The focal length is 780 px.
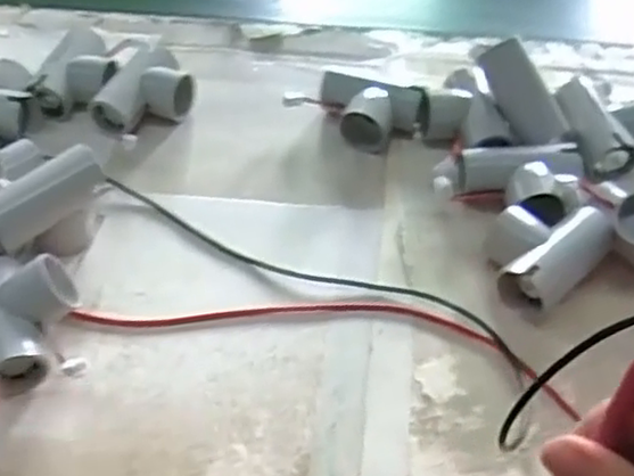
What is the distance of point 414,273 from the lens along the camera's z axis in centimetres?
47.6

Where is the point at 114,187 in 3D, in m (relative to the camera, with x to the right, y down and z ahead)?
(-0.137, -0.034, 0.526)

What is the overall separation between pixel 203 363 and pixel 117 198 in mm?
147

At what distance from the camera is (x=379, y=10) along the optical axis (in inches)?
87.60

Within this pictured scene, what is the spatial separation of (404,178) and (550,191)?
10.2cm

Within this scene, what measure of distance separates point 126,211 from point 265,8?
175.1 cm

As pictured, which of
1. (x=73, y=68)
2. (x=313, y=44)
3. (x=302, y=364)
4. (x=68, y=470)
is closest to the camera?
(x=68, y=470)

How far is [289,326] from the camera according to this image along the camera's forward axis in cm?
45.7

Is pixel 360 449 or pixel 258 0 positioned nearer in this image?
pixel 360 449

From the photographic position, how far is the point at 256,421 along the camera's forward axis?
412 mm

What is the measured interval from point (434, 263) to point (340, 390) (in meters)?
0.11

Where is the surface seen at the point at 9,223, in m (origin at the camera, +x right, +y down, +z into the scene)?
(-0.176, -0.008, 0.447)

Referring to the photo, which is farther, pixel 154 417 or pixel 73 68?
pixel 73 68

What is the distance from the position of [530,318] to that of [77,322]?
0.868 feet

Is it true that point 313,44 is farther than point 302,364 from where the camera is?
Yes

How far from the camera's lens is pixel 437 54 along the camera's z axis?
2.030 ft

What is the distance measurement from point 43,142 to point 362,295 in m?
0.27

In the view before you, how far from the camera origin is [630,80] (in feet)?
1.99

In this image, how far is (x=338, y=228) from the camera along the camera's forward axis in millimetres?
501

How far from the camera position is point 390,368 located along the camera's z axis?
0.43 m

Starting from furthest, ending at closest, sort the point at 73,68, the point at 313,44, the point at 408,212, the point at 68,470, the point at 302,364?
the point at 313,44
the point at 73,68
the point at 408,212
the point at 302,364
the point at 68,470

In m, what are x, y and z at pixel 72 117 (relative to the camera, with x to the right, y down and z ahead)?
(-0.181, -0.089, 0.578)

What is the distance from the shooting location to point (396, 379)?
0.42m
